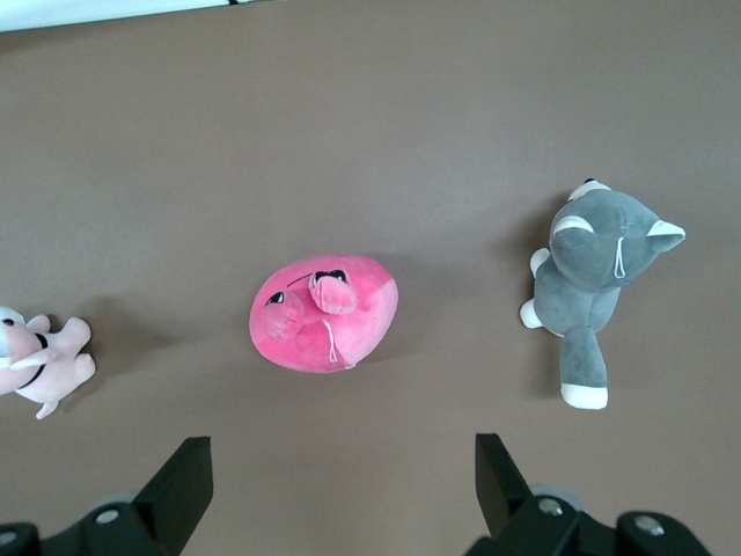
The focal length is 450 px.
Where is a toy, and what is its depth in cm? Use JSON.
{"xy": [322, 312], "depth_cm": 48.1}
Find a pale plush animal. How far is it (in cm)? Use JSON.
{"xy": [35, 350], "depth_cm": 55.0}
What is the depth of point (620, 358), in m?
0.636
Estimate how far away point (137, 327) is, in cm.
65.4
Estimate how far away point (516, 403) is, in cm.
64.7
